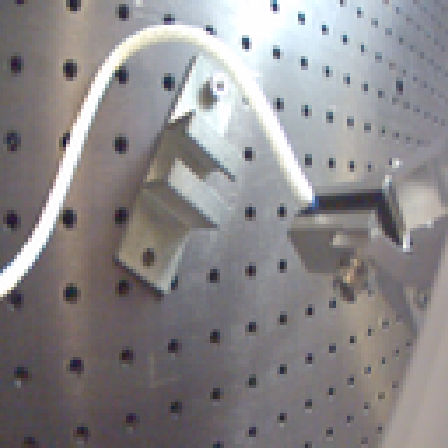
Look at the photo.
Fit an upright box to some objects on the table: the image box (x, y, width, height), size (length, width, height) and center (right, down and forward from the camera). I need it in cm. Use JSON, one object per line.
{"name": "metal bracket", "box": [119, 56, 119, 238], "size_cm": [8.7, 2.9, 2.8], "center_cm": [-1.5, -2.0, 16.6]}

